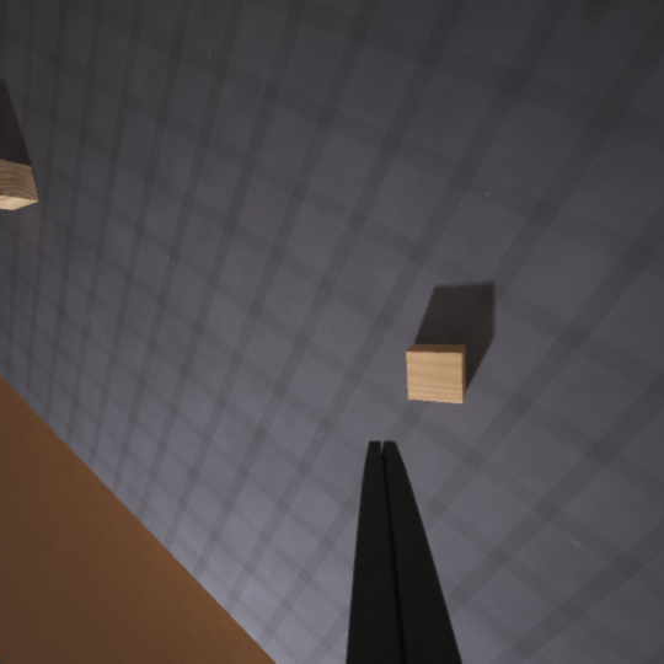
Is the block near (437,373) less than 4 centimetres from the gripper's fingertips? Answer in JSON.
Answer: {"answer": false}
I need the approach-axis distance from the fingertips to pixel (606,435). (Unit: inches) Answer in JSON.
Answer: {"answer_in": 1.2}
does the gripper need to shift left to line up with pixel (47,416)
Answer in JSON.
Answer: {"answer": true}
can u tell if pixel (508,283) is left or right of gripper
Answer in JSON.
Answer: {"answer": "right"}
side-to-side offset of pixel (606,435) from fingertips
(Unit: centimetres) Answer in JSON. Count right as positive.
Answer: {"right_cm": 10.2}
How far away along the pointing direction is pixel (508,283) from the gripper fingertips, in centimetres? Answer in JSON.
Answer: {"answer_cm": 6.7}
